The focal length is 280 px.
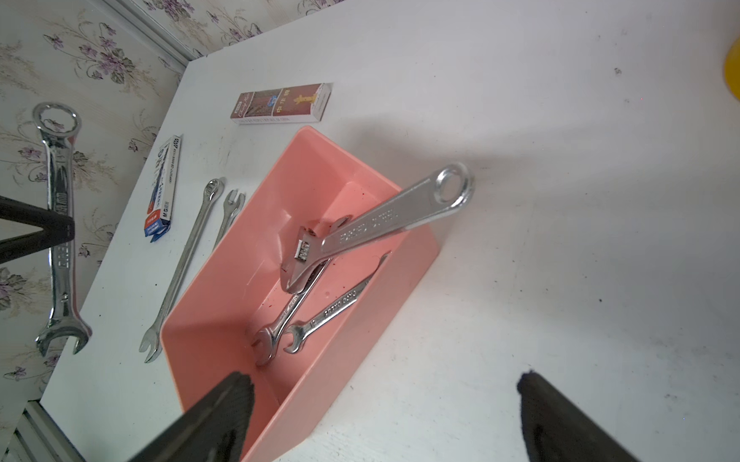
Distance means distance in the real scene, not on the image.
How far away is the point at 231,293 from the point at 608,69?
404mm

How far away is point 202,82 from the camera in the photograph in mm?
614

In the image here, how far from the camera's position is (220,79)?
1.900 feet

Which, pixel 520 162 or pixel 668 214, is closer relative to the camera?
pixel 668 214

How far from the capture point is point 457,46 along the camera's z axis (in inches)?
12.57

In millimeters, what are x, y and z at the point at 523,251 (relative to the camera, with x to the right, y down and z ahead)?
(122, 15, 223)

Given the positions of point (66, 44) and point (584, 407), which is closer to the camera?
point (584, 407)

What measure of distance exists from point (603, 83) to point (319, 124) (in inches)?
12.15

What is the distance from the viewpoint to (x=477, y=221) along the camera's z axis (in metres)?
0.247

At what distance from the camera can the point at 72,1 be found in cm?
55.8

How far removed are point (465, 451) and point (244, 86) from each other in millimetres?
588

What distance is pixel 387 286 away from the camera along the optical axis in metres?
0.213

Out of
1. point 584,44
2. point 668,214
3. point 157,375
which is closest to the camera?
point 668,214

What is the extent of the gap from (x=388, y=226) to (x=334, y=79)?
0.986ft

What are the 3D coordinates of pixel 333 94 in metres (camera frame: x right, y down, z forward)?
(-0.050, -0.178, 0.395)

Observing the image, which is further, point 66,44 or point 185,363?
point 66,44

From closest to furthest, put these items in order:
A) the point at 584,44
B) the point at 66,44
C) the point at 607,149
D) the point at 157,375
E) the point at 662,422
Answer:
the point at 662,422
the point at 607,149
the point at 584,44
the point at 157,375
the point at 66,44

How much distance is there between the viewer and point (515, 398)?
19.9 centimetres

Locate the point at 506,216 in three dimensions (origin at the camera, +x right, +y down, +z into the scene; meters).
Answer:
(0.116, -0.012, 0.237)

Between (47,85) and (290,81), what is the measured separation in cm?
48.6

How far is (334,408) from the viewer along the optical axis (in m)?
0.258

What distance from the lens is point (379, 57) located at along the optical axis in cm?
37.4

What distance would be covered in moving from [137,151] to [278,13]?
1.428 feet
